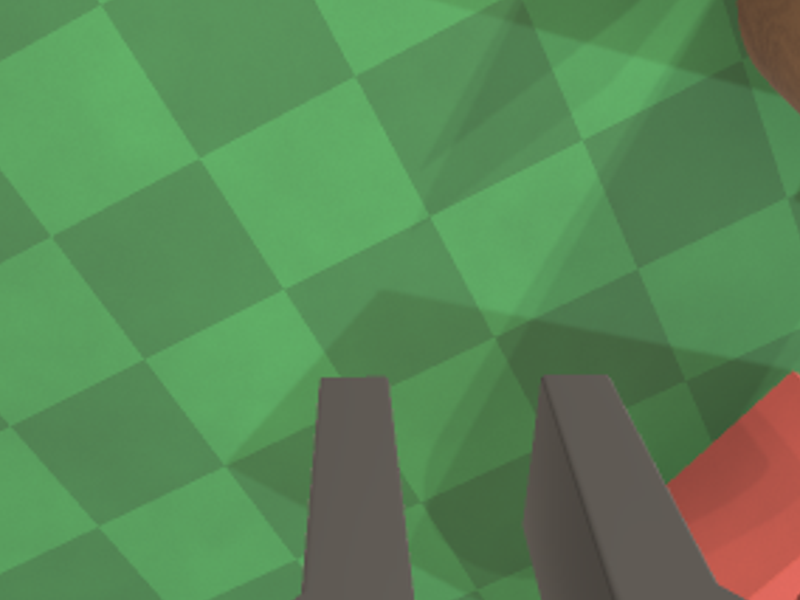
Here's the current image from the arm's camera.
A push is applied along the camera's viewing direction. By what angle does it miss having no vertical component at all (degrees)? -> 58
